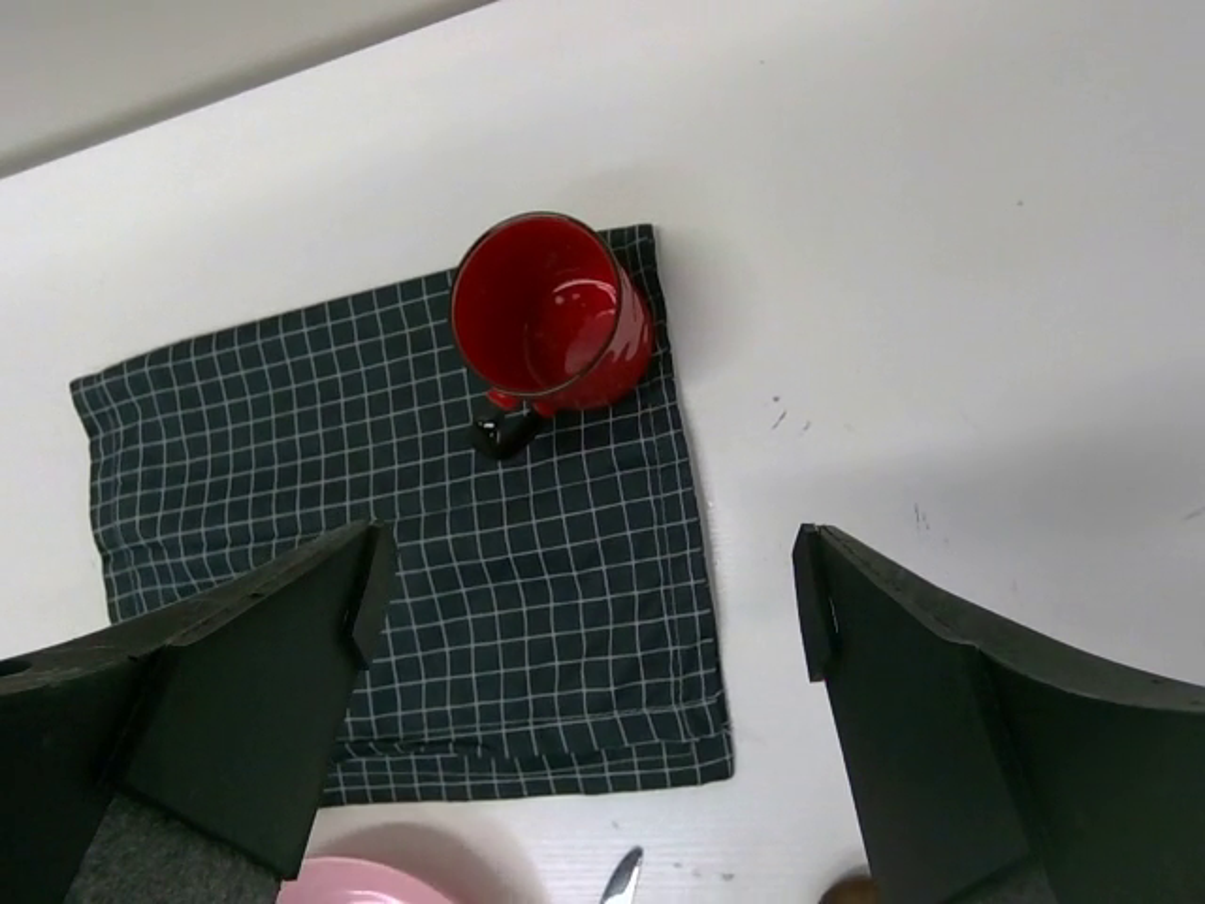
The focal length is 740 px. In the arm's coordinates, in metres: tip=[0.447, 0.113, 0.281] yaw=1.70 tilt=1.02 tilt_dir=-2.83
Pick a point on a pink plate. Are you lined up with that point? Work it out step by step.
Pink plate: at (336, 874)
Where the gripper would land if lowered vertically: (749, 540)
Offset right in the image ≈ -0.247 m
Offset up in the image ≈ -0.200 m
Image right, in the arm's axes = (cos(yaw), sin(yaw)) = (cos(1.70), sin(1.70)) = (-0.129, 0.992)
Image up, in the arm's axes = (-sin(yaw), cos(yaw)) = (-0.992, -0.129)
Move = offset right × image right + offset up × image up = -0.247 × (-0.129, 0.992) + (-0.200) × (-0.992, -0.129) = (0.230, -0.219) m
Goal = tip + move = (0.447, 0.113) + (0.230, -0.219) = (0.677, -0.106) m
Length of the move = √(0.230² + (-0.219)²) = 0.318 m
Lined up (within 0.02 m)? 0.318 ≥ 0.02, so no
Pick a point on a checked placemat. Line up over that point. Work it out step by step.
Checked placemat: at (546, 663)
Where the gripper would land if lowered vertically: (749, 540)
Offset right in the image ≈ -0.113 m
Offset up in the image ≈ -0.069 m
Image right, in the arm's axes = (cos(yaw), sin(yaw)) = (cos(1.70), sin(1.70)) = (-0.129, 0.992)
Image up, in the arm's axes = (-sin(yaw), cos(yaw)) = (-0.992, -0.129)
Move = offset right × image right + offset up × image up = -0.113 × (-0.129, 0.992) + (-0.069) × (-0.992, -0.129) = (0.083, -0.103) m
Goal = tip + move = (0.447, 0.113) + (0.083, -0.103) = (0.530, 0.010) m
Length of the move = √(0.083² + (-0.103)²) = 0.132 m
Lined up before the move (within 0.02 m)? 0.132 ≥ 0.02, so no
